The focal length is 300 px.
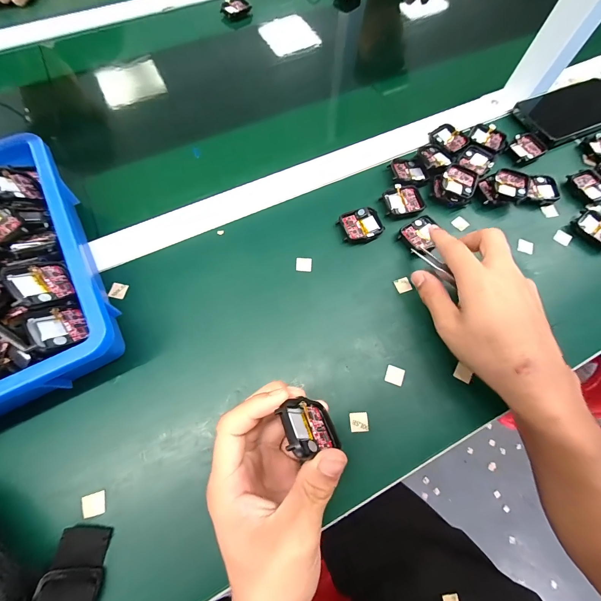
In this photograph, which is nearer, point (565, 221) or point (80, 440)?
point (80, 440)

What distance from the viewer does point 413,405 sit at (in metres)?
0.27

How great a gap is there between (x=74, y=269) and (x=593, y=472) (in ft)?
1.43

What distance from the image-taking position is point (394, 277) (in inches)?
12.34

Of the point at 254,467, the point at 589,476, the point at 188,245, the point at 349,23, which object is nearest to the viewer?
the point at 254,467

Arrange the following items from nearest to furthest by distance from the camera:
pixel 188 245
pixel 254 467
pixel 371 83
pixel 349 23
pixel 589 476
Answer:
pixel 254 467 < pixel 589 476 < pixel 188 245 < pixel 349 23 < pixel 371 83

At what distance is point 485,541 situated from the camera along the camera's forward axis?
0.83m

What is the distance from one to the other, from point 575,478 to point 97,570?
0.36 meters

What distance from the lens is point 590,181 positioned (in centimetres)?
35.6

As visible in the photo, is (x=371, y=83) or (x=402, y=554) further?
(x=371, y=83)

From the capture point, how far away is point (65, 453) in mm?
247

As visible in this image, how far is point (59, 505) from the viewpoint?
230mm

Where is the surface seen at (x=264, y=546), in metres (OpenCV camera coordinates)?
(-0.020, 0.142, 0.170)

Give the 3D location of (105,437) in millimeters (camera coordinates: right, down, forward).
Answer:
(-167, 117, 254)

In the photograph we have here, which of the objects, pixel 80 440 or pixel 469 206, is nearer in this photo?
pixel 80 440

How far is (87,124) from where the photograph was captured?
82.5 cm

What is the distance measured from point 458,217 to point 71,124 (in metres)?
0.98

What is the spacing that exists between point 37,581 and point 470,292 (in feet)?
1.24

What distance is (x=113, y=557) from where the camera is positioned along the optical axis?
0.22 m

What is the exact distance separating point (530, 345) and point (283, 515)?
210 mm

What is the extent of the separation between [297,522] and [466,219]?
345 millimetres

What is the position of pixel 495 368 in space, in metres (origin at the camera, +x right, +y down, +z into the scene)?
(0.153, 0.053, 0.232)

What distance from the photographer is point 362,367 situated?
27.9cm
